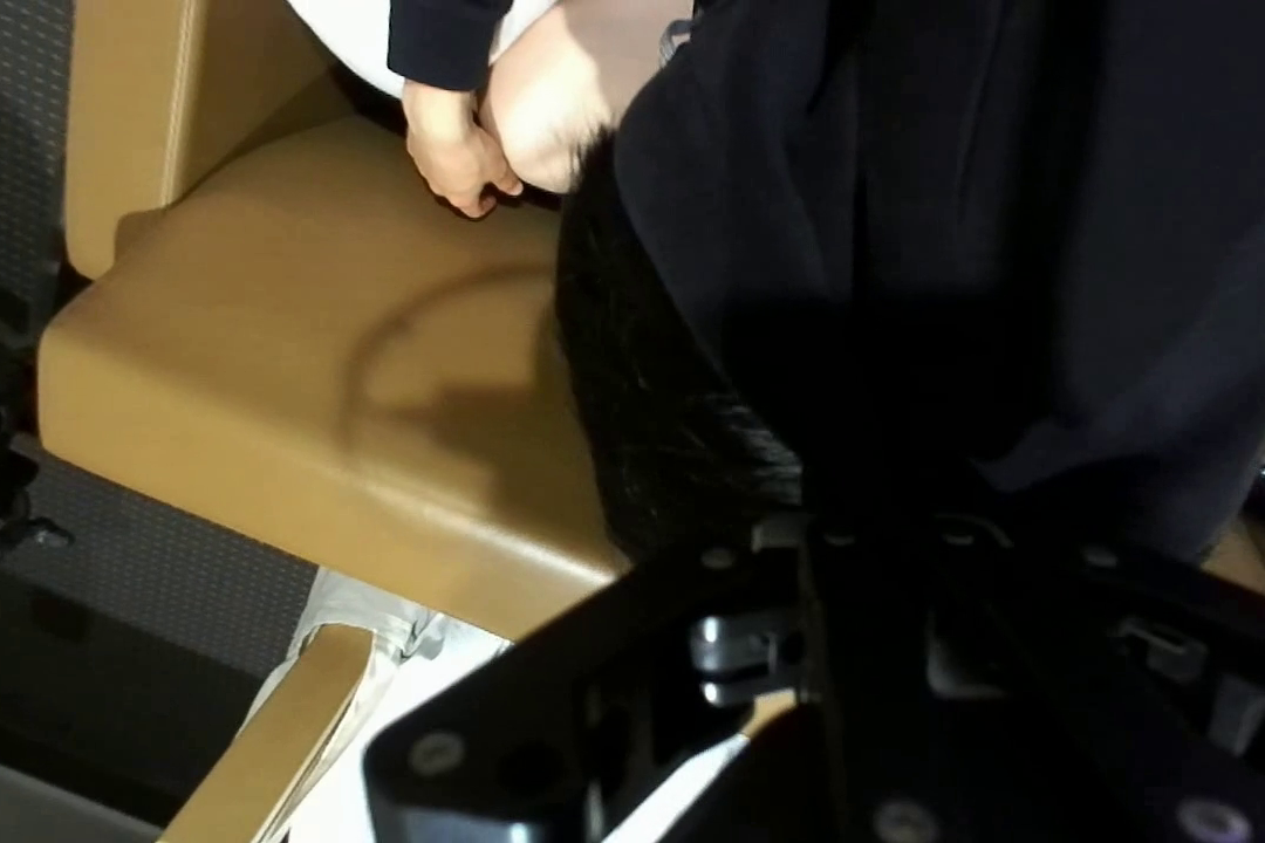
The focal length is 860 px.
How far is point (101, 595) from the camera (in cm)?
189.5
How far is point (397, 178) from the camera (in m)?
0.85
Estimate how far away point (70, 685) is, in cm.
203.1
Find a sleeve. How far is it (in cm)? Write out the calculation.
Position in the image: (446, 56)
Edge pixels: (389, 45), (491, 45)
Apparent span = 491 - 389 = 102 px
True span: about 7.3 cm
Distance = focal length * true span / apparent span = 860 * 7.3 / 102 = 61.5 cm
